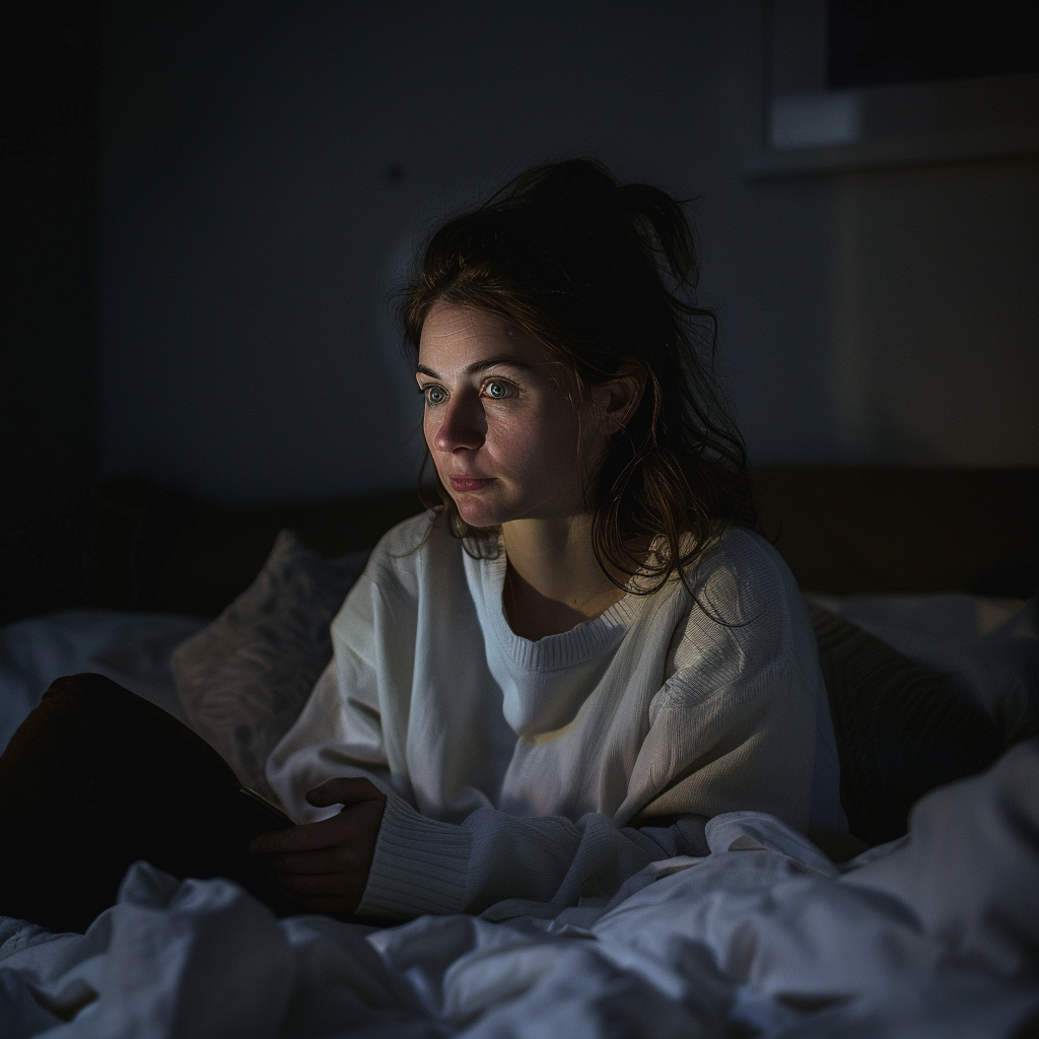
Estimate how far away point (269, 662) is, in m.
1.276
